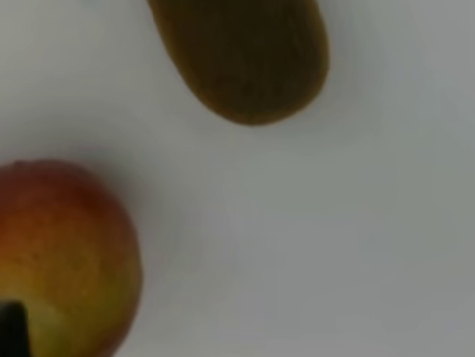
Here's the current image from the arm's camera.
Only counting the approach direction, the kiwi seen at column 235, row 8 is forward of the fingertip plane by 6.2 in.
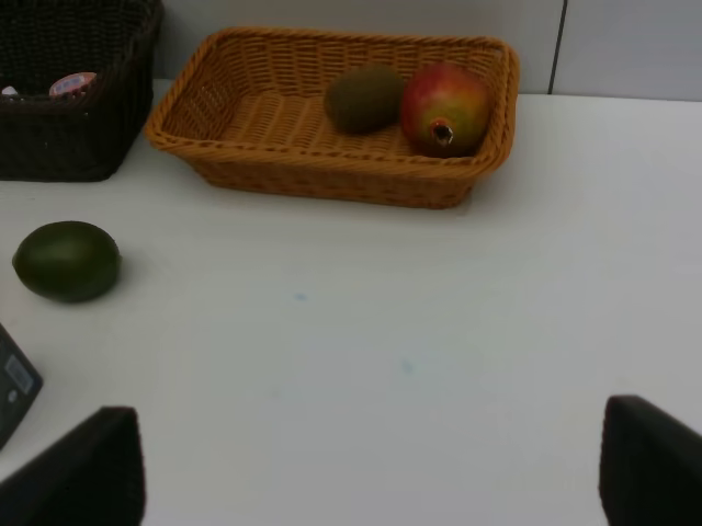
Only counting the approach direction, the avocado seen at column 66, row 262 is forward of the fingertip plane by 13.8 in.
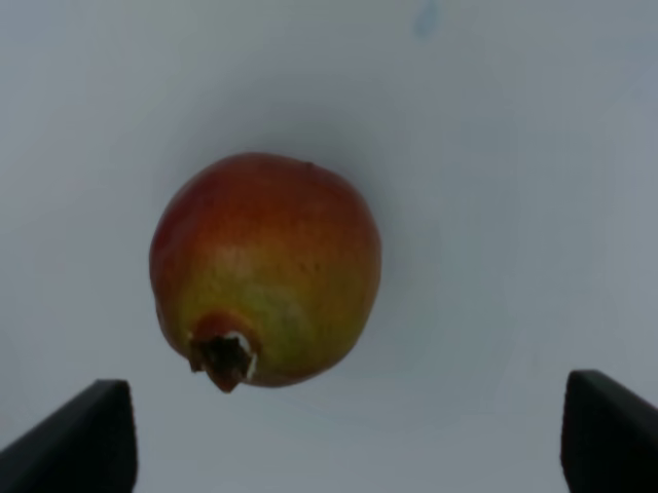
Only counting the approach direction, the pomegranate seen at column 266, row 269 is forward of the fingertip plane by 2.5 in.
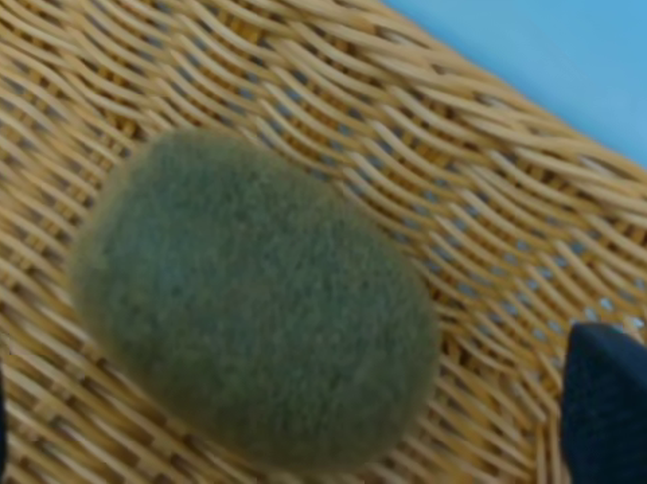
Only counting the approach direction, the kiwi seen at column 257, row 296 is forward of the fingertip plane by 1.2 in.
